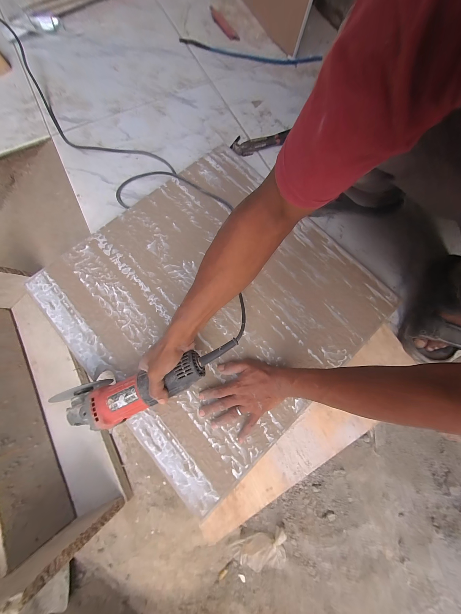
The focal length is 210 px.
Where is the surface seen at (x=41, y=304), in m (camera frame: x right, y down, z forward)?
(-0.409, -0.005, 0.459)

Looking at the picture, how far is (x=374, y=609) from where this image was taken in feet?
1.32

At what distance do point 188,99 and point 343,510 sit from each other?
1.14m

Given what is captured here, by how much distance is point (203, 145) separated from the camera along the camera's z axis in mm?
610

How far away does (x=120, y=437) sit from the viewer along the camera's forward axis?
0.49m

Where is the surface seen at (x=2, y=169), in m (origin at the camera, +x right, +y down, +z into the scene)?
(-0.680, -0.410, 0.631)

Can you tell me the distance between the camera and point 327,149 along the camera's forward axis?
0.571 feet

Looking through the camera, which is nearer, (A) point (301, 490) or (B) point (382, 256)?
(A) point (301, 490)

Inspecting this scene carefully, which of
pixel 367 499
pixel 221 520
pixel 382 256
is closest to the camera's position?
pixel 221 520

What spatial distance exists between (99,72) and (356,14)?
890mm

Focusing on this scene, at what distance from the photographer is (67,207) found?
572mm

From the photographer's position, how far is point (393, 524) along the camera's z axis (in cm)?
43.3

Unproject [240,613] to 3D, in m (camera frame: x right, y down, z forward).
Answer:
(0.021, 0.680, 0.470)

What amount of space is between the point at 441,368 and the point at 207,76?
3.186 feet

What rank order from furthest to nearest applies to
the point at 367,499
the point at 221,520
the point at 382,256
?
the point at 382,256, the point at 367,499, the point at 221,520

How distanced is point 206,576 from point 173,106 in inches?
48.64

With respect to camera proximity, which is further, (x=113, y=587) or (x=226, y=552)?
(x=113, y=587)

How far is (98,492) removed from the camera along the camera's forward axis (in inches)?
18.48

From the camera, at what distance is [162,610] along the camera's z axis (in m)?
0.52

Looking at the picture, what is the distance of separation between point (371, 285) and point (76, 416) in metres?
0.64

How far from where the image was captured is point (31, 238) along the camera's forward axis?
0.61m

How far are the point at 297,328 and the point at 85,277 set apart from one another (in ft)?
1.58

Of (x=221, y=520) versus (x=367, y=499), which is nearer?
(x=221, y=520)
